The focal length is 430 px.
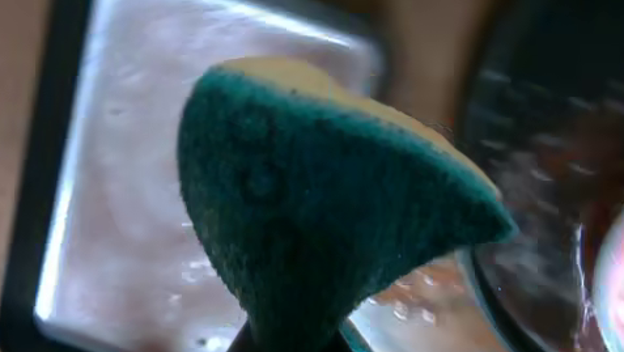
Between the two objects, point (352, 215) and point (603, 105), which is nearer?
point (352, 215)

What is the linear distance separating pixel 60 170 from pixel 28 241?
0.050 metres

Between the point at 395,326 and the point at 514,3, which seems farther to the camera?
the point at 395,326

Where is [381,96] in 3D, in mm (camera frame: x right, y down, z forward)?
(41, -48, 258)

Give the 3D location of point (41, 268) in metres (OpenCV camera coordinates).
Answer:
(-0.186, 0.064, 0.279)

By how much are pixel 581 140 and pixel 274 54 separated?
0.186m

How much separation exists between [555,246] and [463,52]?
0.130 meters

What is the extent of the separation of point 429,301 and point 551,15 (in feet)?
0.606

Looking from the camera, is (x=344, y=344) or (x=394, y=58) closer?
(x=344, y=344)

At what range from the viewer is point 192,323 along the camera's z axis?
0.283 m

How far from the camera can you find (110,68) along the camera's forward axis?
10.01 inches

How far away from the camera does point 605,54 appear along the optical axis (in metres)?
0.245

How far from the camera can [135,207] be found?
0.270 metres

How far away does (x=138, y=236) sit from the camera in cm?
27.4

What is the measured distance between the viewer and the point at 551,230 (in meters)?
0.264

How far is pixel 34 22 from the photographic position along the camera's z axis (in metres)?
0.257

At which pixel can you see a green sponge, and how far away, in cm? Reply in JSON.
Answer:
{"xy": [313, 212], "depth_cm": 7.5}

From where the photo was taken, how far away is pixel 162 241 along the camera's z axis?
274mm
